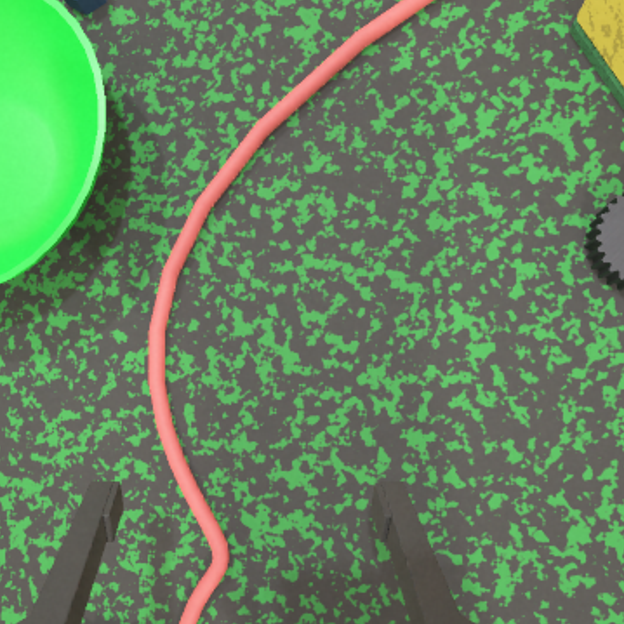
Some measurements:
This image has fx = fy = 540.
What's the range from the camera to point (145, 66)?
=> 25.3 cm
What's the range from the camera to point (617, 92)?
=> 22.6 cm
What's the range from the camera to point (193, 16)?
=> 25.5 cm
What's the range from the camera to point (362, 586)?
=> 20.3 cm
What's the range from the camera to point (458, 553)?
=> 20.2 cm
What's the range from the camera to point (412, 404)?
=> 21.4 cm
